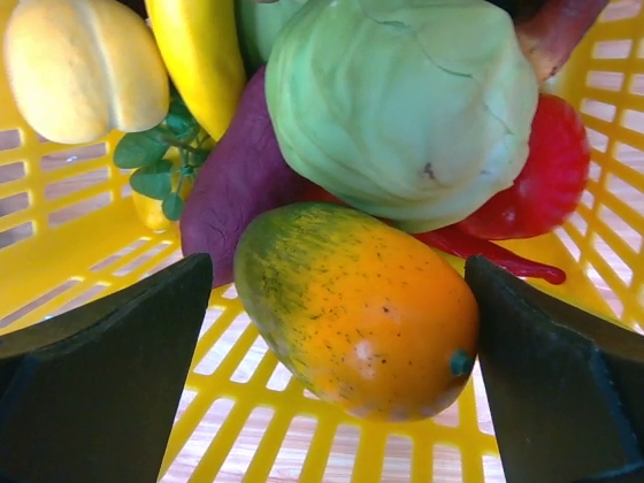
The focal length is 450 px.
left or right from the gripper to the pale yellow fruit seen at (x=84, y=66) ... left
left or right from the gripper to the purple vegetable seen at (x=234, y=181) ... left
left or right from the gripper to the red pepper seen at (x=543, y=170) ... right
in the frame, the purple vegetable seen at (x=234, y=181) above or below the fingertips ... above
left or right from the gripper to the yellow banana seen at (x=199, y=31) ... left
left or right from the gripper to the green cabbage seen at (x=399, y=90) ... right
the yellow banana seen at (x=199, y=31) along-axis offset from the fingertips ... 8.9 cm
